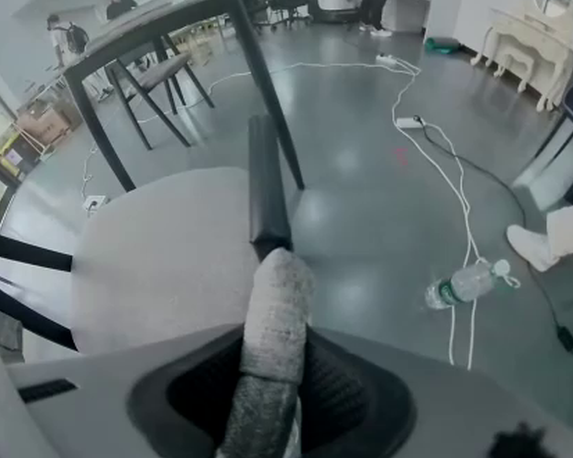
[INFO] more distant of pixel 262,107 / pixel 335,36: pixel 335,36
[INFO] more distant of pixel 142,206 / pixel 403,226: pixel 403,226
[INFO] more distant of pixel 224,269 / pixel 128,186: pixel 128,186
[INFO] pixel 422,215 z distance from camera (centimeters): 76.8
[INFO] distance pixel 128,186 to pixel 224,269 (centimeters): 70.8
